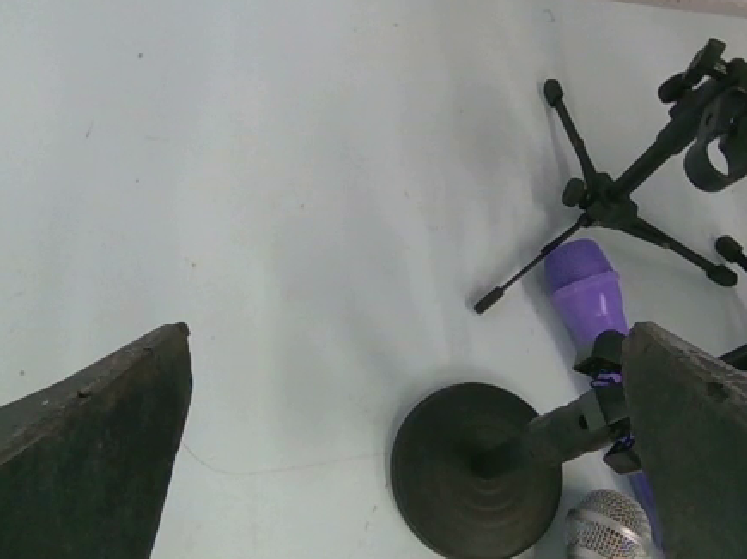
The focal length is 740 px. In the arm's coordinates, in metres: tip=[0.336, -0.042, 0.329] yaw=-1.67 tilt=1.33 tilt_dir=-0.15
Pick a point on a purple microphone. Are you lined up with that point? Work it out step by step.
Purple microphone: at (583, 283)
Going straight down, the gripper lands at: (288, 511)
Offset right in the picture ≈ 0.181 m
Offset up in the picture ≈ 0.144 m
Picture right, in the arm's axes = (cos(yaw), sin(yaw)) = (cos(-1.67), sin(-1.67)) = (-0.099, -0.995)
Picture up, in the arm's axes = (-sin(yaw), cos(yaw)) = (0.995, -0.099)
Move = offset right × picture right + offset up × picture up = 0.181 × (-0.099, -0.995) + 0.144 × (0.995, -0.099) = (0.125, -0.194) m
Target = tip + move = (0.336, -0.042) + (0.125, -0.194) = (0.461, -0.236) m
Distance to move = √(0.125² + (-0.194)²) = 0.231 m
Lined up (within 0.02 m)? 0.231 ≥ 0.02, so no
